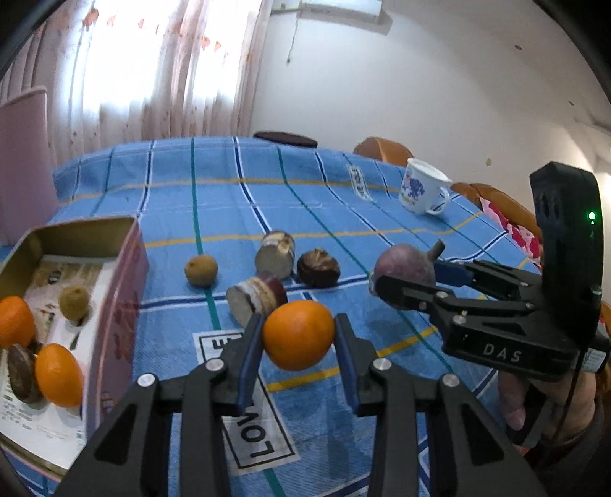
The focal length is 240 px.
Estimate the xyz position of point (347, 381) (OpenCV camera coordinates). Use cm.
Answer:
(1.9, 4.6, 8.0)

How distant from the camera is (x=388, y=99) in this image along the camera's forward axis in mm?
1882

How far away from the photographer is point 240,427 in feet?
0.334

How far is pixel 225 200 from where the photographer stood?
307 millimetres

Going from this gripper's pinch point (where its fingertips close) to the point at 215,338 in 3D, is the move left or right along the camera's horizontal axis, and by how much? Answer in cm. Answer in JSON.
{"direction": "left", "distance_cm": 5.7}

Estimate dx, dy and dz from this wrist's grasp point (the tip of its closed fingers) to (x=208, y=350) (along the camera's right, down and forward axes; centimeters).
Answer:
(-5.9, 2.4, 0.7)

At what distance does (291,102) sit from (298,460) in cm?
268.1

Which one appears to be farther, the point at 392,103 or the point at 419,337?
the point at 392,103

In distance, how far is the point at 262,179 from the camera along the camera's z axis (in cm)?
37.3

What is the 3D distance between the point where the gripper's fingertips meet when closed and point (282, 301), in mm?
28

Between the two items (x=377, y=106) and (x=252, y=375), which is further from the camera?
(x=377, y=106)

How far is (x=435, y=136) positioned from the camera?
1.998 meters

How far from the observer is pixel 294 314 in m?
0.105

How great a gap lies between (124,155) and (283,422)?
43.6 centimetres

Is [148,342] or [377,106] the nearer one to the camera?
[148,342]

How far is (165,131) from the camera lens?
104.5cm

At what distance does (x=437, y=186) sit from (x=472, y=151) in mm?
2654

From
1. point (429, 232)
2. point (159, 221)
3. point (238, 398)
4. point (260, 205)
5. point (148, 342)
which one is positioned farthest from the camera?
point (429, 232)

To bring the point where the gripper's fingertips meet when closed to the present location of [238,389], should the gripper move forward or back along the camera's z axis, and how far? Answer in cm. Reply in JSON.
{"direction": "back", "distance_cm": 6.1}

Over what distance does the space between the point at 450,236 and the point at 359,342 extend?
0.398m

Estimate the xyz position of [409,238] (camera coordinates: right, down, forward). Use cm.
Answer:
(16.5, -3.4, 32.1)

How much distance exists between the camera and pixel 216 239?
233 mm

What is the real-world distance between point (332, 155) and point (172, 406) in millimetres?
474

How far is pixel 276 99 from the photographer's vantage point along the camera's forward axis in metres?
2.070

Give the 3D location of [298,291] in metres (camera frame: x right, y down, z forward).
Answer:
(0.000, 0.026, 0.198)

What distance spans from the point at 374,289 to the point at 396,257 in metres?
0.031

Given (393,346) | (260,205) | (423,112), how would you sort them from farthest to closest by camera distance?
(423,112), (260,205), (393,346)
